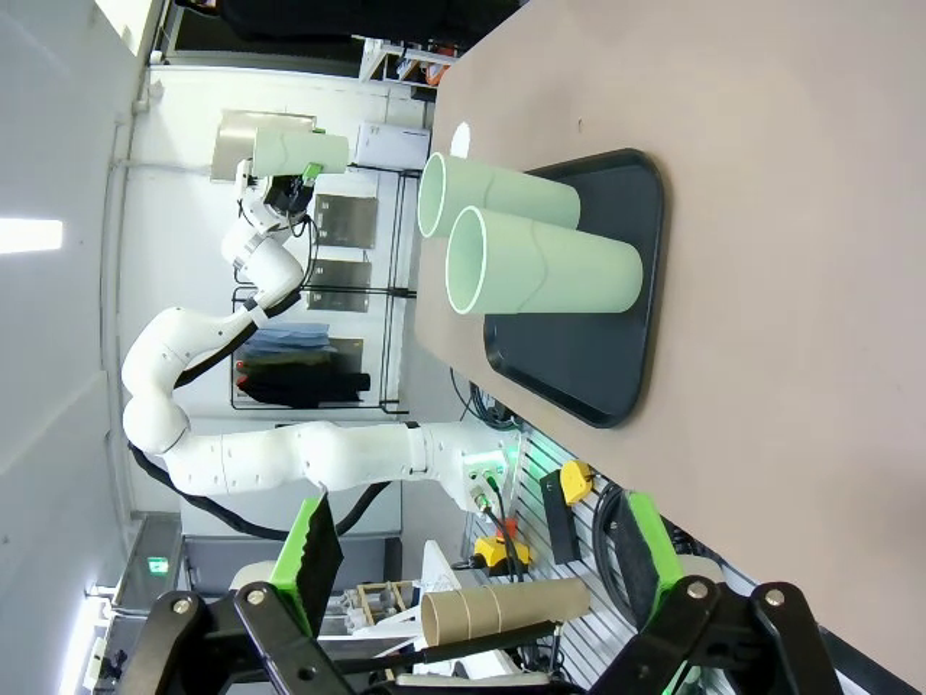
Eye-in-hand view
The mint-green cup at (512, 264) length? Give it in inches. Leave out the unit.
6.7
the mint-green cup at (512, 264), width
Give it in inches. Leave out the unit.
2.8
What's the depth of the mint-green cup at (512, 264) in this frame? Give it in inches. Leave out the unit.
15.2
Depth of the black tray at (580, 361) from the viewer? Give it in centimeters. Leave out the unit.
53.6
